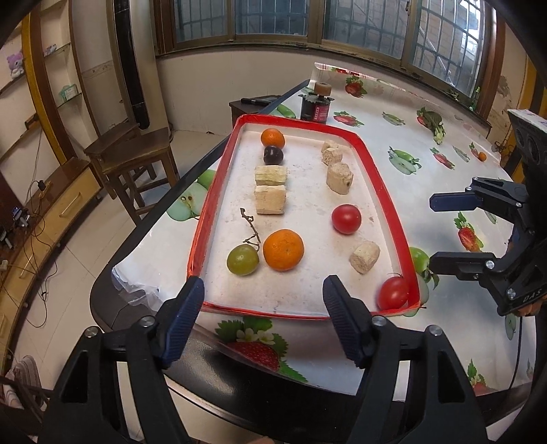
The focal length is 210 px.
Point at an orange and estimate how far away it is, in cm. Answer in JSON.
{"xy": [283, 245], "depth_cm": 17.1}
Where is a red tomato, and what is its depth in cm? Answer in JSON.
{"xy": [346, 216], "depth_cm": 20.2}
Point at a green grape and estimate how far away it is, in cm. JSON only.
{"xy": [242, 261], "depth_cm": 17.2}
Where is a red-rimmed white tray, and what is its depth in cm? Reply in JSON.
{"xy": [268, 292], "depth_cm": 17.8}
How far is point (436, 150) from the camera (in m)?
0.394
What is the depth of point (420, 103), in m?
0.479
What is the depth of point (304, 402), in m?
0.113
